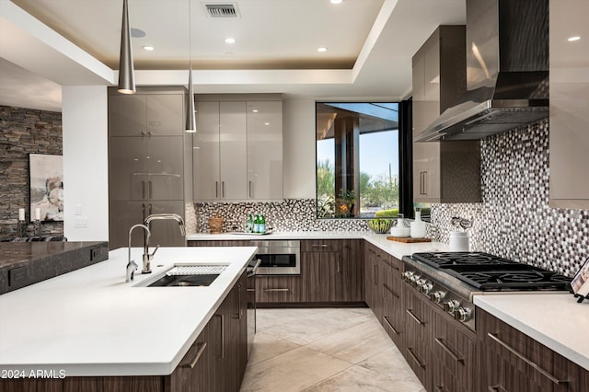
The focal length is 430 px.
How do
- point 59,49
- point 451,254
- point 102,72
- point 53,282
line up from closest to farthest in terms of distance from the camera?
point 53,282 → point 451,254 → point 59,49 → point 102,72

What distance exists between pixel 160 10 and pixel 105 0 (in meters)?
0.42

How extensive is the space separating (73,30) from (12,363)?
3731 millimetres

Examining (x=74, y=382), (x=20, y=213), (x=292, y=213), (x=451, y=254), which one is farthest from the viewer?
(x=20, y=213)

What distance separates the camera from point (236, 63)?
16.5 ft

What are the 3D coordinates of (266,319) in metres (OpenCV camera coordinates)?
(-0.30, 1.34, 4.64)

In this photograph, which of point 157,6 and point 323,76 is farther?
point 323,76

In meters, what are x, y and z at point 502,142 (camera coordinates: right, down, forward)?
(1.46, -0.38, 2.99)

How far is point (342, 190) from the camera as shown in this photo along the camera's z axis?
5746 millimetres

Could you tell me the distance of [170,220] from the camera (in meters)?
4.91

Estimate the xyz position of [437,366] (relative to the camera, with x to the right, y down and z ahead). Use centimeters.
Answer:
(86, 102, 257)

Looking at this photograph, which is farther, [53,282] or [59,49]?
[59,49]

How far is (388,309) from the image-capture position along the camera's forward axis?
390 centimetres

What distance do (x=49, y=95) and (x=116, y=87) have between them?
2205 mm

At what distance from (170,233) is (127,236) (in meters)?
0.48

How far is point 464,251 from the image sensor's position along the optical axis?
3.29 meters

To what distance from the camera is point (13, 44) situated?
3.54 meters

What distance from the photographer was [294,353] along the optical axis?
3654mm

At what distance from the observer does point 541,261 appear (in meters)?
2.52

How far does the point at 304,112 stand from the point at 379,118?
102 cm

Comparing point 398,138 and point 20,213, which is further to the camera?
point 20,213

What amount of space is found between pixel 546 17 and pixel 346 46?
99.0 inches

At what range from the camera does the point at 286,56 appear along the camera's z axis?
4.77 m
